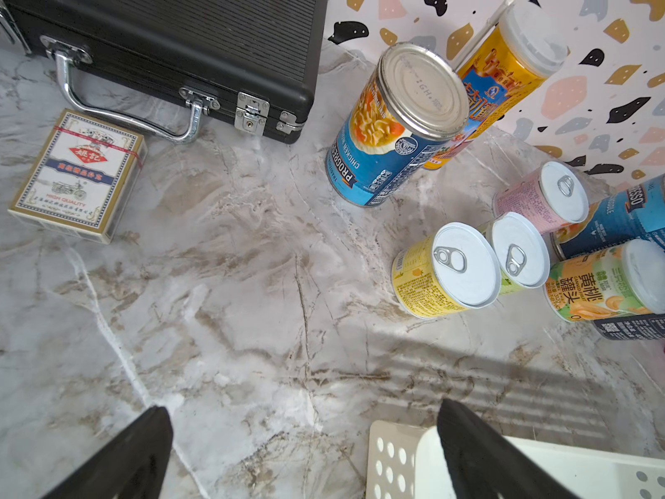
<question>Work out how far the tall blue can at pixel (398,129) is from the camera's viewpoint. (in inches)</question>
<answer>Roughly 8.5 in from the viewpoint.</answer>
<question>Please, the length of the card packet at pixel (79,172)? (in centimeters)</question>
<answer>Best guess, 9.0 cm.</answer>
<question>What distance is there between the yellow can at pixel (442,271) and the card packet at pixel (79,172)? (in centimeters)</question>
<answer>29.7 cm or so.</answer>
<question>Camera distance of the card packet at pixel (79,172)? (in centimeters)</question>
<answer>Close to 21.1 cm.</answer>
